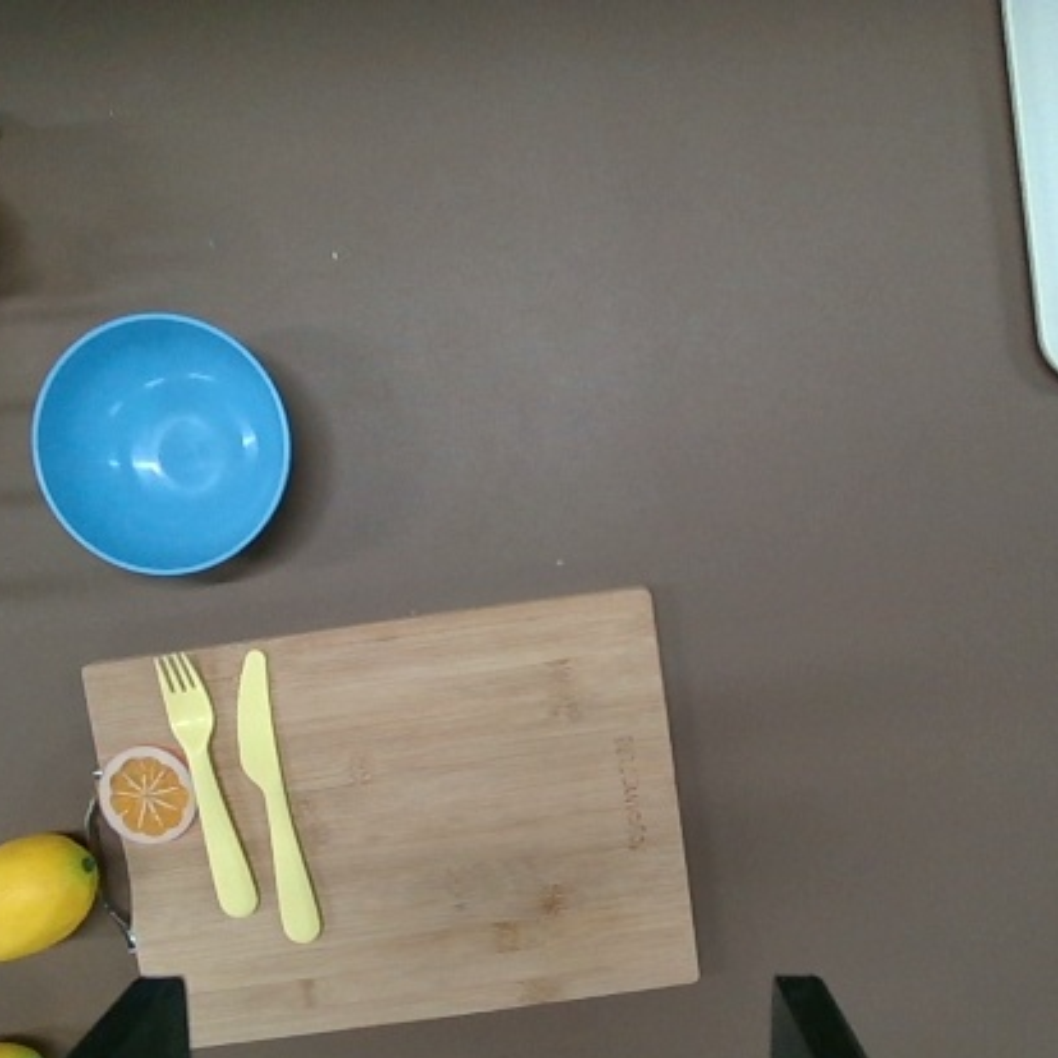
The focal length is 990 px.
If an opening were sized for the orange @ (146,798) but the wooden cutting board @ (476,760) needed to pass through, would it be too narrow or too wide?
Too narrow.
At the same range, which of the orange @ (146,798) or the wooden cutting board @ (476,760) would return more points to a depth camera?
The wooden cutting board.
